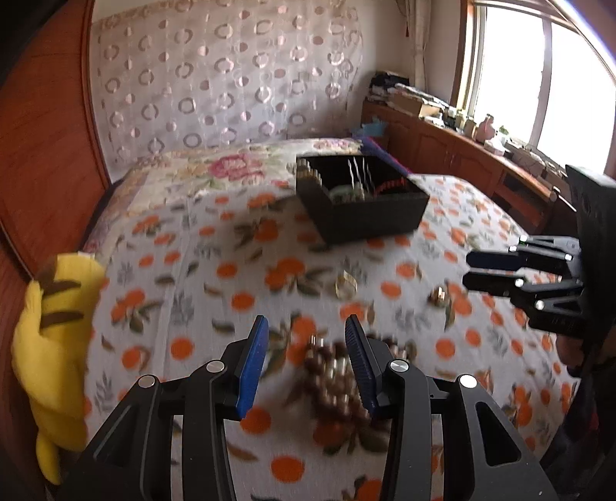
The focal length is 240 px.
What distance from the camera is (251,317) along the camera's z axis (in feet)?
0.616

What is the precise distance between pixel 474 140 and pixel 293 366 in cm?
185.5

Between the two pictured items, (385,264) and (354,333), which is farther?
(385,264)

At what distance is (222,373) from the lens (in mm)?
70

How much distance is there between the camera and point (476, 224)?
1.048ft

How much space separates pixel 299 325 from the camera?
18.5 centimetres

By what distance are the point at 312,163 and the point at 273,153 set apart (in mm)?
954

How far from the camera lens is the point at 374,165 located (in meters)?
0.324

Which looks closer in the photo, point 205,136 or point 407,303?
point 407,303

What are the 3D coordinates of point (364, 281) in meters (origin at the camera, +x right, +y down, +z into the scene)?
(0.054, 0.018, 0.222)

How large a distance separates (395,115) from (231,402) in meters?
2.113

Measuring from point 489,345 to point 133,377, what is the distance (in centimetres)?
31.8

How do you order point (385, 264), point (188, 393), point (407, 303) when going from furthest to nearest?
point (385, 264) > point (407, 303) > point (188, 393)

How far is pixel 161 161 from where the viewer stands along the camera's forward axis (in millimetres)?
1015

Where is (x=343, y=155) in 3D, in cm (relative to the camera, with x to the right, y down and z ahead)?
(5.1, -15.1, 30.9)

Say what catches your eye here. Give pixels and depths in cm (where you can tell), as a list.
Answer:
- black box (370,216): 23.7 cm
- yellow plush toy (54,339)
- cluttered wooden cabinet (462,154): 115.3 cm
- gold ring (345,287)

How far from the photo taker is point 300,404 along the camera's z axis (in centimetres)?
14.0

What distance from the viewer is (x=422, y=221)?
30.4 centimetres
